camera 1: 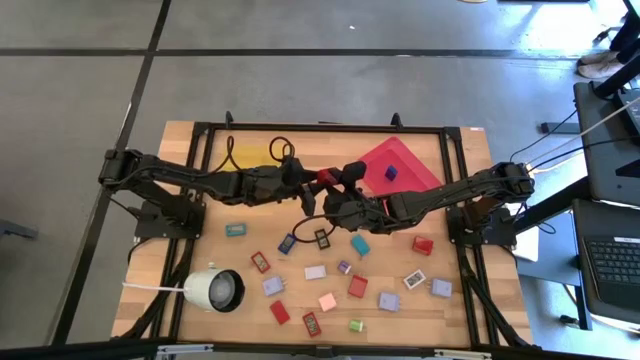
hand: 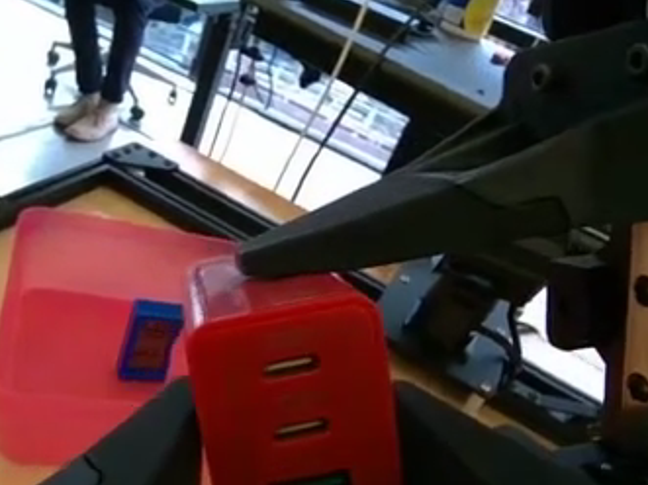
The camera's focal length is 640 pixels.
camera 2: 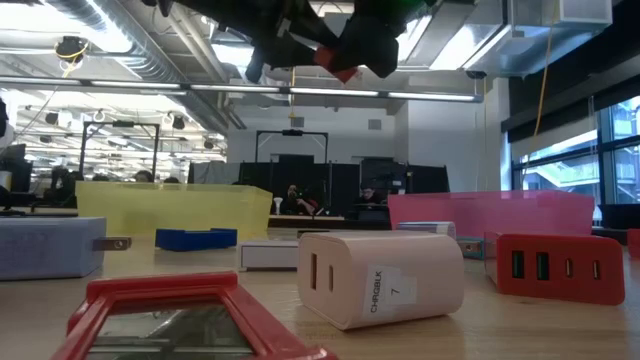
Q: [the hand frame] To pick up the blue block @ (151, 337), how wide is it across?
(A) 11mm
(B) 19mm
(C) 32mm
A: C
